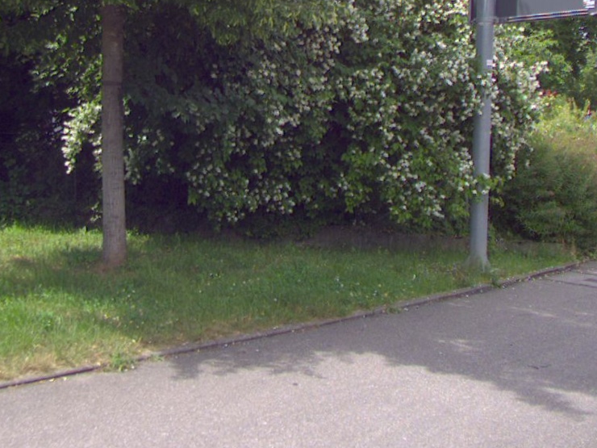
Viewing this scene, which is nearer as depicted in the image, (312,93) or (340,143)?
(312,93)

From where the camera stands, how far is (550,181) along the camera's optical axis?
35.9 feet

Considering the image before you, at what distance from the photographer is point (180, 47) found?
8.34 m

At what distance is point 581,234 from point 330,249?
349 centimetres

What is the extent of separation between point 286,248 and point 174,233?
1960mm

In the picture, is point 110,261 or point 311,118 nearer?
point 110,261

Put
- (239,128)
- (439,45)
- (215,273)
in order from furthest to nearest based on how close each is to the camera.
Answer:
(439,45), (239,128), (215,273)

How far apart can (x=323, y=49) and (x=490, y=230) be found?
11.3 feet

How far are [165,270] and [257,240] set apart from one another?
3.48 meters

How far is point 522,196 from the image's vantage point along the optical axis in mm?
11051

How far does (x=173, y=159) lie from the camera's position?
399 inches

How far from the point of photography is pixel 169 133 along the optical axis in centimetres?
1018

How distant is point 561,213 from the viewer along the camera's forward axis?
10793mm

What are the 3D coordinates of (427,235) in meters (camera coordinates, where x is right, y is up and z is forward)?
(1.63, -0.13, 10.93)

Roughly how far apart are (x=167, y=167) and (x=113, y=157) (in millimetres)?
1880

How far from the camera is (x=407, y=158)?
946cm

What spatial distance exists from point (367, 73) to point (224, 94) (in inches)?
84.1

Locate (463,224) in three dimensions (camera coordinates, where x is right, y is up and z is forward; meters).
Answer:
(2.11, 0.01, 11.09)

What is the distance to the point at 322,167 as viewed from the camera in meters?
10.6

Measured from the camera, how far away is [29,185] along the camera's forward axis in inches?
451

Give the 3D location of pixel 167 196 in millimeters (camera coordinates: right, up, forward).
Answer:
(-1847, 363, 11199)

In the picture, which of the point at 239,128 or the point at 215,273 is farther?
the point at 239,128

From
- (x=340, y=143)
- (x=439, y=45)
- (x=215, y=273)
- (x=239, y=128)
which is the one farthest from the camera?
(x=340, y=143)
